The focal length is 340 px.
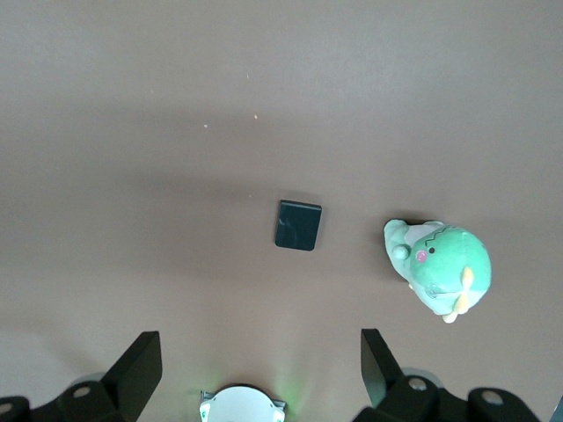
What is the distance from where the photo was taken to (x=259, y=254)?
62.9 cm

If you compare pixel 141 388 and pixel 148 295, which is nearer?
pixel 141 388

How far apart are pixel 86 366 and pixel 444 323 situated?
29.90 inches

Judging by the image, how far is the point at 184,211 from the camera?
60.5cm

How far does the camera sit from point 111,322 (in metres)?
0.69

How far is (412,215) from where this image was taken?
593 millimetres

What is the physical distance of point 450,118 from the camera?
21.11 inches

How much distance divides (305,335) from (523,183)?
0.48 meters

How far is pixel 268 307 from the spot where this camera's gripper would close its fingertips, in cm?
51.8

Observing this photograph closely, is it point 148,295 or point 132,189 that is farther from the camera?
point 148,295

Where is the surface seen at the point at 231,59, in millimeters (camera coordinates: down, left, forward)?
(-234, 79, 518)

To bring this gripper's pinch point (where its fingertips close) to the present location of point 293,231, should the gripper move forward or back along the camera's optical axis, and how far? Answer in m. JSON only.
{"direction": "forward", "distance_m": 0.434}

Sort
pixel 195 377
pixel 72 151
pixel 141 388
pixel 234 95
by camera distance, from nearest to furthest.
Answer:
pixel 141 388 → pixel 234 95 → pixel 72 151 → pixel 195 377

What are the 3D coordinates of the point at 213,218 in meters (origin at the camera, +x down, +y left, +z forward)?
(0.011, 0.125, 0.608)

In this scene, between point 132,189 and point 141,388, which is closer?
point 141,388

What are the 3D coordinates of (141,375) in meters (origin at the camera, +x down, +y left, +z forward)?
(0.062, 0.054, 0.128)

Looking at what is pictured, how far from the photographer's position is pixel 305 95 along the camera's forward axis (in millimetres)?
532

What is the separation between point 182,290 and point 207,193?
0.21 m

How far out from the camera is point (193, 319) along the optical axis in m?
0.68

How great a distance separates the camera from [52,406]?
4.10 inches

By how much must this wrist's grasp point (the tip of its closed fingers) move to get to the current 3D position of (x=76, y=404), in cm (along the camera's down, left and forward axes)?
(-0.4, 4.9, -6.6)

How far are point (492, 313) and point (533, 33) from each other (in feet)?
1.60

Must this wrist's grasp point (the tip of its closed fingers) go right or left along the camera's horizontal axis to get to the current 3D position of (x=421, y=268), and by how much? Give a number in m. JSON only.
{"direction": "right", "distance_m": 0.199}

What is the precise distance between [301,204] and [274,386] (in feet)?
1.39

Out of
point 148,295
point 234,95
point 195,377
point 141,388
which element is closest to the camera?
point 141,388

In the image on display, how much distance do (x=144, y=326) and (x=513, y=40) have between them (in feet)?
2.67

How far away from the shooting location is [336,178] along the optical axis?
57.6 cm
